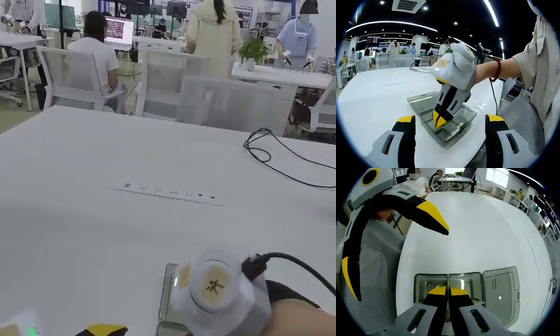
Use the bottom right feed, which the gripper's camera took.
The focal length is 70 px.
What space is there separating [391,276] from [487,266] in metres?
0.297

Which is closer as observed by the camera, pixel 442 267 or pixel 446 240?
pixel 442 267

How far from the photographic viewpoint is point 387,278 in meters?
0.173

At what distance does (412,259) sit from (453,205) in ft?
1.013

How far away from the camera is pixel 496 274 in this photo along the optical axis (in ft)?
0.424

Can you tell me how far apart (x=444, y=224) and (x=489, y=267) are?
0.156 meters

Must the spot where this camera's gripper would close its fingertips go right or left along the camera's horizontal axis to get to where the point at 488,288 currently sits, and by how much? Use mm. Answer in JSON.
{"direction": "right", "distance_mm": 75}

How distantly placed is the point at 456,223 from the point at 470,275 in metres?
0.187

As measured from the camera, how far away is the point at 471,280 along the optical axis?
152 mm

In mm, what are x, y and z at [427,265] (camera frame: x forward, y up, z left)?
(173, -29, 50)

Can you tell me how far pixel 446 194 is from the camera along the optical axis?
398 millimetres

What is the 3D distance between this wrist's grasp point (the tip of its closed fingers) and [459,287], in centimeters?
3.1

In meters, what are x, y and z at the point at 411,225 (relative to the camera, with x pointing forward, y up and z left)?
(0.247, 0.110, 0.141)

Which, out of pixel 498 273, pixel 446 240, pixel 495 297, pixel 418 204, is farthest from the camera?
pixel 446 240

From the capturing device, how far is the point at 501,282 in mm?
122

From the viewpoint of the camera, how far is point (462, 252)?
0.612 feet

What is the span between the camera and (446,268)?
0.168m

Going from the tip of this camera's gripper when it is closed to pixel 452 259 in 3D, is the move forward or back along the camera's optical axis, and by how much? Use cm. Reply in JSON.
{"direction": "forward", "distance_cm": 5.3}

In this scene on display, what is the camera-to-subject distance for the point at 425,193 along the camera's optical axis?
0.813m

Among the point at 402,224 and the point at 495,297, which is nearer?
the point at 495,297

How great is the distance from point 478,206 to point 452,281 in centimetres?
37.7

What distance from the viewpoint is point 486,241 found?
20.2 centimetres

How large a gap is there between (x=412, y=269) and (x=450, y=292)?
0.403ft

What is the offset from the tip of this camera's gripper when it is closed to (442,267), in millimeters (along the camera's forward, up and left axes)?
(44, 30, 18)

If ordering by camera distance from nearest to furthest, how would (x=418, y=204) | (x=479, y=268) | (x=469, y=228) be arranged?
(x=418, y=204) < (x=479, y=268) < (x=469, y=228)

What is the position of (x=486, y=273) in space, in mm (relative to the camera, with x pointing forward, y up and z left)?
(124, -37, -74)

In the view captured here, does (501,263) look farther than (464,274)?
Yes
